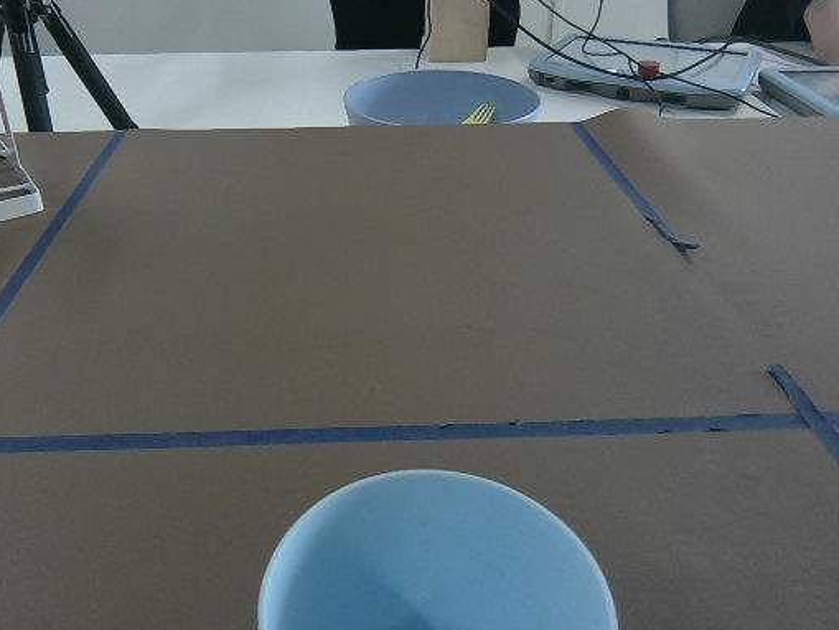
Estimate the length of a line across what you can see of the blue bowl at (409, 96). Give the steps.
Physical size ≈ 19.5 cm
Edge pixels: (345, 97), (539, 97)
Size in pixels = 539 - 345 = 194 px
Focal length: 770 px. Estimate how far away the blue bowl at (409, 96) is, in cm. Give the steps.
Depth = focal length × physical size / size in pixels = 770 × 19.5 / 194 = 77.4 cm
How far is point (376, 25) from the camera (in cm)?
156.2
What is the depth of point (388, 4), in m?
1.527
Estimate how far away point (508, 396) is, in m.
0.357
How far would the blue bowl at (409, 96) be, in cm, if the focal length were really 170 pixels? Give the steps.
Depth = focal length × physical size / size in pixels = 170 × 19.5 / 194 = 17.1 cm
